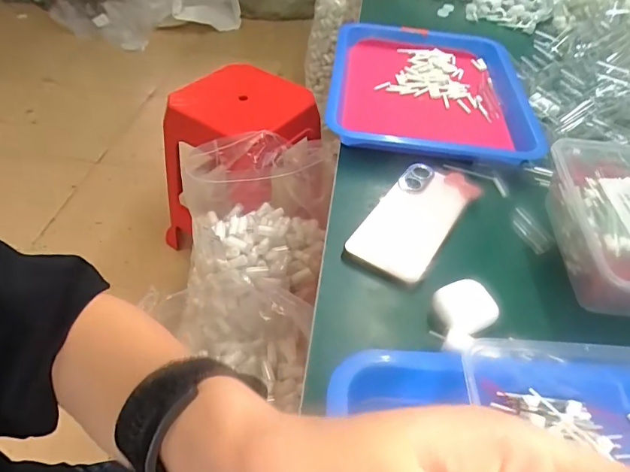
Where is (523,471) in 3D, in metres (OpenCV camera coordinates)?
(0.052, 0.059, 0.109)

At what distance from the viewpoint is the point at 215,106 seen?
108.0 cm

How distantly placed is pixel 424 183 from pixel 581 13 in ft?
2.09

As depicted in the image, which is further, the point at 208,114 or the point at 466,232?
the point at 208,114

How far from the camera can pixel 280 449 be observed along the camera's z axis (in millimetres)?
117

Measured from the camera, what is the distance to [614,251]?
1.126ft

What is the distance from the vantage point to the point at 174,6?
6.581ft

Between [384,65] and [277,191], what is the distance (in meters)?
0.50

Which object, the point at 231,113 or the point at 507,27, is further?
the point at 231,113

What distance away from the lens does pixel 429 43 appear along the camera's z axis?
28.10 inches

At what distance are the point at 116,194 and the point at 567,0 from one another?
1.32 meters

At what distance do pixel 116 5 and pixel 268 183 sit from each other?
169.9 centimetres

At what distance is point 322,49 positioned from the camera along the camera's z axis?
174.7cm

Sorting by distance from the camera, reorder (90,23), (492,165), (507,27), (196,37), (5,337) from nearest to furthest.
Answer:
(5,337)
(492,165)
(507,27)
(90,23)
(196,37)

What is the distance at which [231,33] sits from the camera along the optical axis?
2.36 m

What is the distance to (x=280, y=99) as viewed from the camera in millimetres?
1025

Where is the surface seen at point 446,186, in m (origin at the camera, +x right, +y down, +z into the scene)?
(0.147, -0.055, 0.486)

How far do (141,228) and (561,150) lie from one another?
127.6 centimetres

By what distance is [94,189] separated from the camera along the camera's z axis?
146.2cm

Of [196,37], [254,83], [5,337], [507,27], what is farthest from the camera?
[196,37]

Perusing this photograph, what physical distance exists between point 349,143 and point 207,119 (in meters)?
0.69

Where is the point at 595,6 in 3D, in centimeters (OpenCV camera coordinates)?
(51.2, -42.0, 79.8)

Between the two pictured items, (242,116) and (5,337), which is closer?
(5,337)
